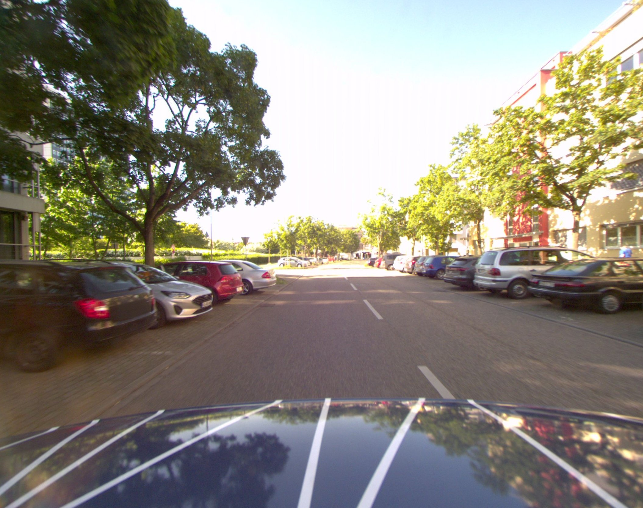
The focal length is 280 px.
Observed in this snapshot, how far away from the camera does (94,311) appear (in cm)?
400

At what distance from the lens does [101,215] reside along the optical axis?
2167 centimetres

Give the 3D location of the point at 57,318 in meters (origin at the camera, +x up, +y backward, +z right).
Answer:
(-0.85, -3.74, -3.47)

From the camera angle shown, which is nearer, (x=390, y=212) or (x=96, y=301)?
(x=96, y=301)

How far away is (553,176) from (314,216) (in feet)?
164

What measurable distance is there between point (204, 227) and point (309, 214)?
22623 millimetres

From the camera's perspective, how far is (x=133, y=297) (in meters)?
4.74

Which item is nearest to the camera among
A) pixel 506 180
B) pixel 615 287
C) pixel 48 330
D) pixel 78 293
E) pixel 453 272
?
pixel 48 330

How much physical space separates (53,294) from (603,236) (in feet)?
84.8

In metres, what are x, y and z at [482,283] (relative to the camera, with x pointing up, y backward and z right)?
(-1.07, -9.74, 5.77)

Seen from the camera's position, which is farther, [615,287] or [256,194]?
[256,194]

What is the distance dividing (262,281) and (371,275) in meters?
12.8

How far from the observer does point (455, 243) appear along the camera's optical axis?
62.6 metres

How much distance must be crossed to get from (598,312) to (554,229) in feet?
62.8

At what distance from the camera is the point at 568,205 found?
1426cm

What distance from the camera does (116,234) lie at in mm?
22636

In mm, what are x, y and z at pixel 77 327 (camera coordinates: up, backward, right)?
(-998, -3847, -3300)

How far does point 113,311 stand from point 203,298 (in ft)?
8.79

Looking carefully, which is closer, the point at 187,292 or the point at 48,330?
the point at 48,330

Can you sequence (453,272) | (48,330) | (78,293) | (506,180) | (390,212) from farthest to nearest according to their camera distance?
(390,212)
(506,180)
(453,272)
(78,293)
(48,330)

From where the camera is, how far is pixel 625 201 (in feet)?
52.6

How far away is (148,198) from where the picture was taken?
1436 centimetres

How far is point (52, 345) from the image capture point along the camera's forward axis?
3712mm
